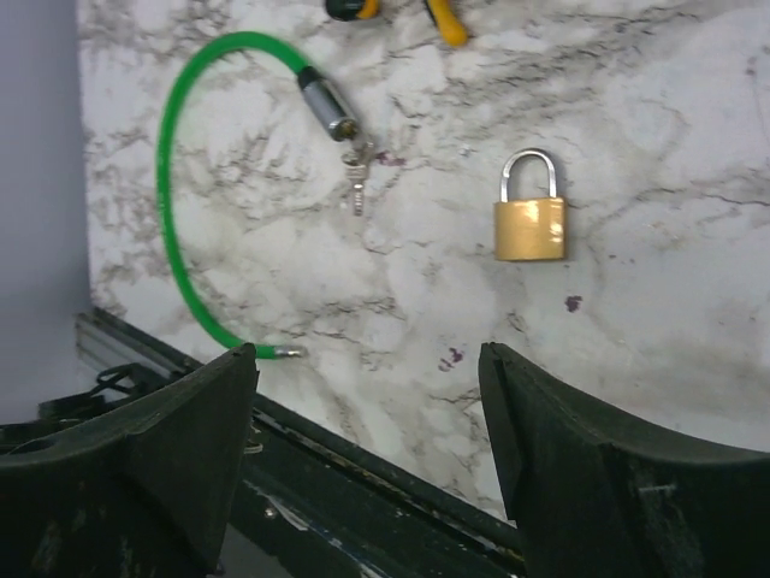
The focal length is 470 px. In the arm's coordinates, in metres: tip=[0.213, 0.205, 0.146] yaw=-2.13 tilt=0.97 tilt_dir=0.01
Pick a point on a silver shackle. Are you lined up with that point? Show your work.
Silver shackle: at (525, 153)
Where the gripper would land if lowered vertically: (536, 306)
Offset right in the picture ≈ -0.004 m
Offset up in the picture ≈ 0.080 m
Picture right, in the arm's axes = (cos(yaw), sin(yaw)) = (cos(-2.13), sin(-2.13)) = (-0.531, -0.848)
Picture up, in the arm's axes = (-sin(yaw), cos(yaw)) = (0.848, -0.531)
Move = offset right · picture right + offset up · picture up = -0.004 · (-0.531, -0.848) + 0.080 · (0.848, -0.531) = (0.070, -0.039) m
Goal = tip + move = (0.213, 0.205) + (0.070, -0.039) = (0.283, 0.166) m
Distance to move = √(0.070² + (-0.039)²) = 0.080 m
Lined up (within 0.02 m)? 0.080 ≥ 0.02, so no
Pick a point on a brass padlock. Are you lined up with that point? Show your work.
Brass padlock: at (531, 231)
Where the gripper would land if lowered vertically: (536, 306)
Offset right in the picture ≈ 0.002 m
Offset up in the picture ≈ 0.040 m
Picture right, in the arm's axes = (cos(yaw), sin(yaw)) = (cos(-2.13), sin(-2.13)) = (-0.531, -0.848)
Picture up, in the arm's axes = (-sin(yaw), cos(yaw)) = (0.848, -0.531)
Move = offset right · picture right + offset up · picture up = 0.002 · (-0.531, -0.848) + 0.040 · (0.848, -0.531) = (0.033, -0.023) m
Goal = tip + move = (0.213, 0.205) + (0.033, -0.023) = (0.246, 0.182) m
Distance to move = √(0.033² + (-0.023)²) = 0.040 m
Lined up (within 0.02 m)? 0.040 ≥ 0.02, so no
